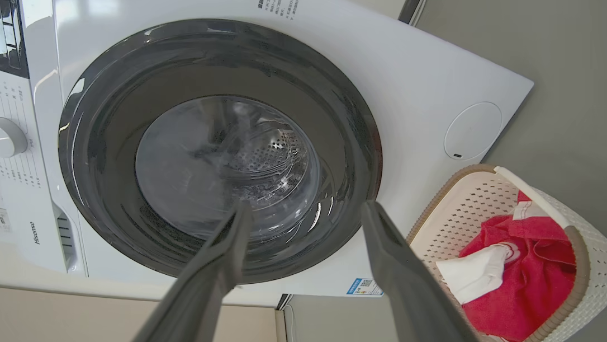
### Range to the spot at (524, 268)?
~34.4 centimetres

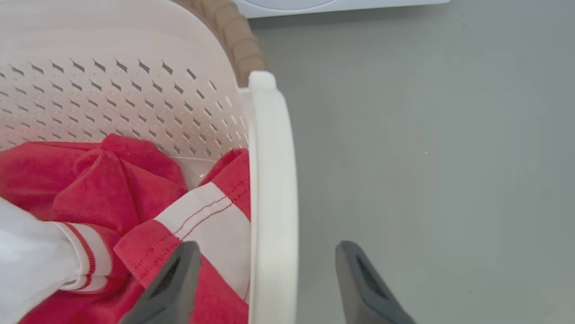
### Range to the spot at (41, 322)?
~14.0 centimetres

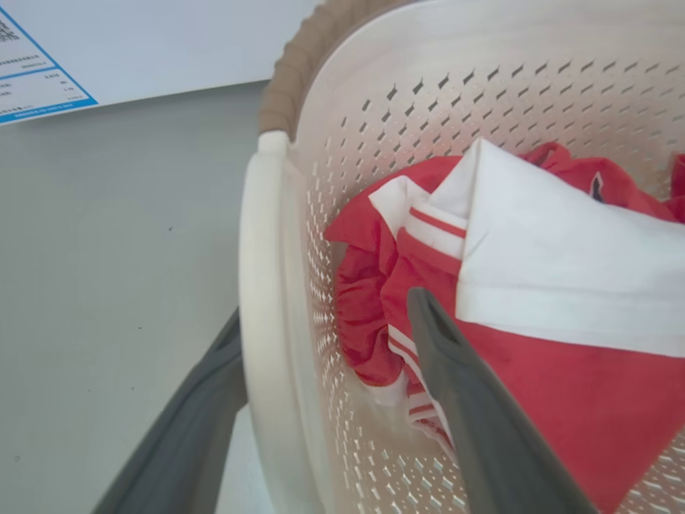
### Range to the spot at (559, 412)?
~14.8 centimetres

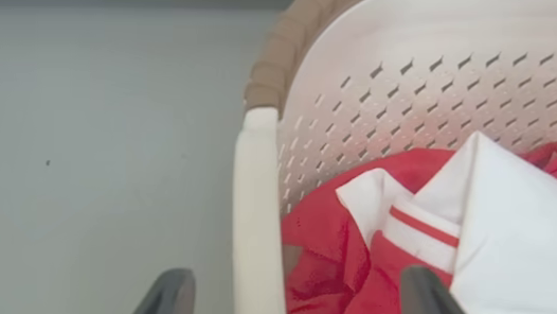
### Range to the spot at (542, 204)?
~18.4 centimetres

